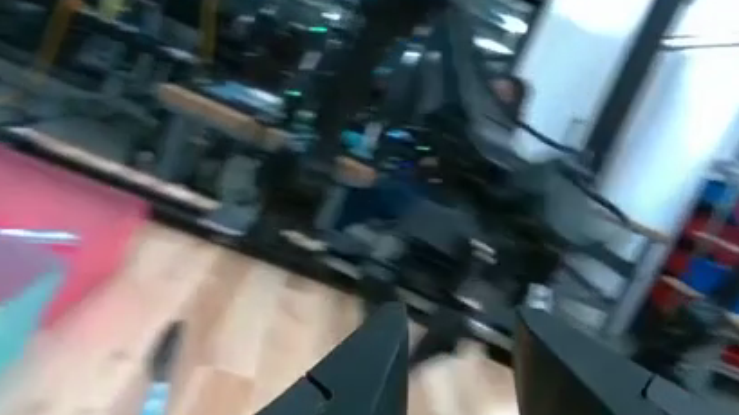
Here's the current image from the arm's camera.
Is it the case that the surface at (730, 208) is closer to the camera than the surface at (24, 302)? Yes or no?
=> no
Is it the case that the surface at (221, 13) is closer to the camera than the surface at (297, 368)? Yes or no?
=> no
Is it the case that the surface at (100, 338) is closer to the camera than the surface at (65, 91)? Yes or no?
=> yes
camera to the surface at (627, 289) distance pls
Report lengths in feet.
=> 12.1 feet.
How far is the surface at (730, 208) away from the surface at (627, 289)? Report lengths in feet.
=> Looks like 3.2 feet.
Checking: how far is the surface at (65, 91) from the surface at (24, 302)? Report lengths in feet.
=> Estimated: 13.5 feet.
